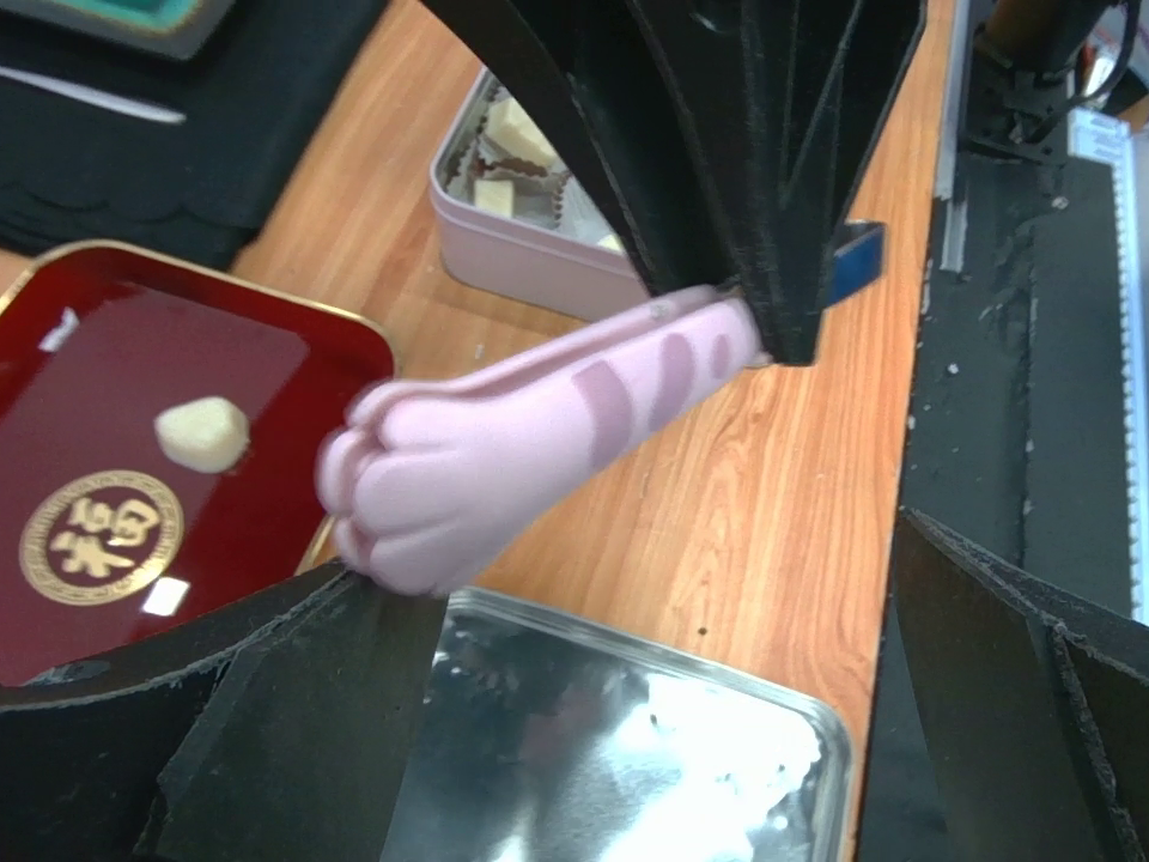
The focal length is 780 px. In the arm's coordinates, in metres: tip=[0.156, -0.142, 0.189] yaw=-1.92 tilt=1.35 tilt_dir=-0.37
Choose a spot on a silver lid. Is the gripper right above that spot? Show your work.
Silver lid: pixel (621, 754)
Spot straight below the gripper: (618, 691)
Offset right in the image ≈ 0.002 m
Offset up in the image ≈ -0.024 m
Image right, in the arm's axes = (cos(yaw), sin(yaw)) = (cos(-1.92), sin(-1.92)) = (-0.342, -0.940)
Image up, in the arm's axes = (-sin(yaw), cos(yaw)) = (0.940, -0.342)
Move = offset right · image right + offset up · image up = 0.002 · (-0.342, -0.940) + (-0.024) · (0.940, -0.342) = (-0.023, 0.006) m
Target = tip + move = (0.156, -0.142) + (-0.023, 0.006) = (0.133, -0.136) m
Distance to move = √((-0.023)² + 0.006²) = 0.024 m
Lined up (within 0.02 m)? 0.024 ≥ 0.02, so no
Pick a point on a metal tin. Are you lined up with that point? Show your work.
Metal tin: pixel (532, 271)
Spot straight below the gripper: (618, 691)
Offset right in the image ≈ -0.051 m
Offset up in the image ≈ 0.183 m
Image right, in the arm's axes = (cos(yaw), sin(yaw)) = (cos(-1.92), sin(-1.92)) = (-0.342, -0.940)
Image up, in the arm's axes = (-sin(yaw), cos(yaw)) = (0.940, -0.342)
Move = offset right · image right + offset up · image up = -0.051 · (-0.342, -0.940) + 0.183 · (0.940, -0.342) = (0.189, -0.015) m
Target = tip + move = (0.156, -0.142) + (0.189, -0.015) = (0.345, -0.157) m
Distance to move = √(0.189² + (-0.015)²) = 0.190 m
Lined up (within 0.02 m)? 0.190 ≥ 0.02, so no
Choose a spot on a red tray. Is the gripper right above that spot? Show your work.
Red tray: pixel (261, 351)
Spot straight below the gripper: (618, 691)
Offset right in the image ≈ -0.168 m
Offset up in the image ≈ 0.141 m
Image right, in the arm's axes = (cos(yaw), sin(yaw)) = (cos(-1.92), sin(-1.92)) = (-0.342, -0.940)
Image up, in the arm's axes = (-sin(yaw), cos(yaw)) = (0.940, -0.342)
Move = offset right · image right + offset up · image up = -0.168 · (-0.342, -0.940) + 0.141 · (0.940, -0.342) = (0.190, 0.110) m
Target = tip + move = (0.156, -0.142) + (0.190, 0.110) = (0.346, -0.032) m
Distance to move = √(0.190² + 0.110²) = 0.220 m
Lined up (within 0.02 m)? 0.220 ≥ 0.02, so no
